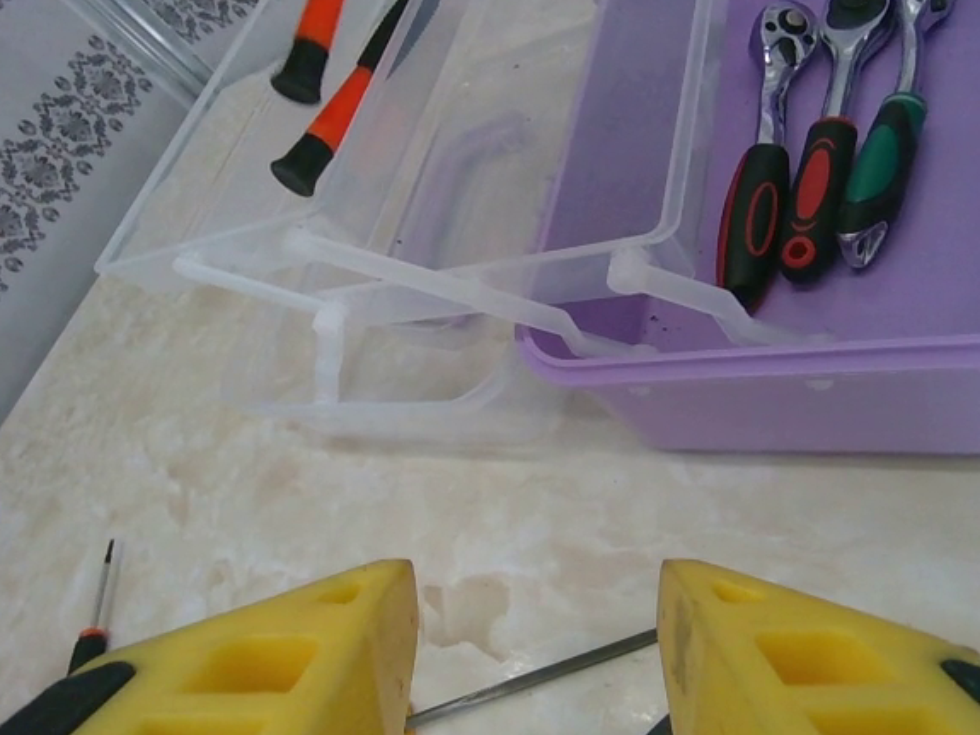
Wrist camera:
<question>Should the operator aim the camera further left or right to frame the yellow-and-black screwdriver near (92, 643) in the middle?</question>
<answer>left</answer>
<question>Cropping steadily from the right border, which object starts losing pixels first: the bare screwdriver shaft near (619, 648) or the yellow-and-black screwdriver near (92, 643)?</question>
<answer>the bare screwdriver shaft</answer>
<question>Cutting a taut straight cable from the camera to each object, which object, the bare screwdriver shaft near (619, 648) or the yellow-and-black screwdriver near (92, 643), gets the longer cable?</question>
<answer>the yellow-and-black screwdriver</answer>
